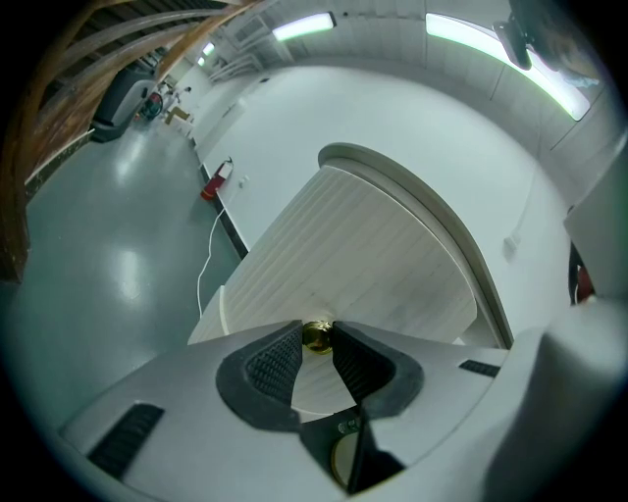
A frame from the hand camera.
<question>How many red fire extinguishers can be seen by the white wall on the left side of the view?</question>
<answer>There is one red fire extinguisher by the white wall.</answer>
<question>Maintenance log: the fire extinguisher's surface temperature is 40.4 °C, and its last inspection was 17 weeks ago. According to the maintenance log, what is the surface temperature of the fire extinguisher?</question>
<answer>The fire extinguisher's surface temperature is 40.4 °C.</answer>
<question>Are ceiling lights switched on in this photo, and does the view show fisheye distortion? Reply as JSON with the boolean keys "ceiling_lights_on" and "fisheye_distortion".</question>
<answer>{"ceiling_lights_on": true, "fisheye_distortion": true}</answer>
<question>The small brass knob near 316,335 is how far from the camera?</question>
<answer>I'd say 103 mm.</answer>
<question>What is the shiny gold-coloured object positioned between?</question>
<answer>The shiny gold-coloured object is between the two black gripper fingers.</answer>
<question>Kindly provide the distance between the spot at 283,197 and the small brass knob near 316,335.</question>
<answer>992 mm or so.</answer>
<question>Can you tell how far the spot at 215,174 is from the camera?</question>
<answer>Estimated at 1137 mm.</answer>
